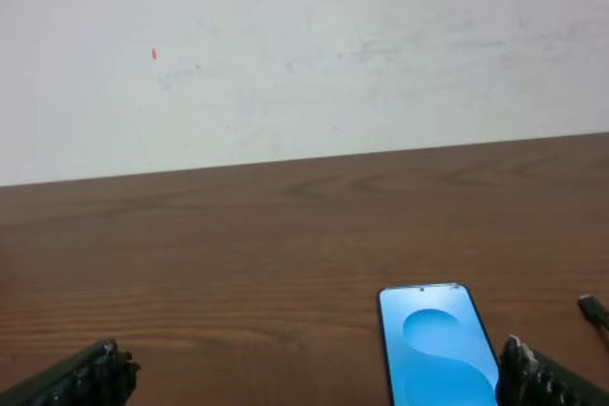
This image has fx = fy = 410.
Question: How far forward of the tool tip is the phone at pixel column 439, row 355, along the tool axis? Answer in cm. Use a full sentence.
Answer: The forward distance from the fingertips along the tool axis to the phone at pixel column 439, row 355 is 14 centimeters.

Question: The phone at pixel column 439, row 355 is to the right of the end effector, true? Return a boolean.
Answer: true

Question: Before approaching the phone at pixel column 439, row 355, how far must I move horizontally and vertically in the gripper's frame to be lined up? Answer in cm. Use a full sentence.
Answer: In the gripper frame, pointing the fingers straight at the phone at pixel column 439, row 355 calls for a shift of 8 centimeters right and 14 centimeters down.

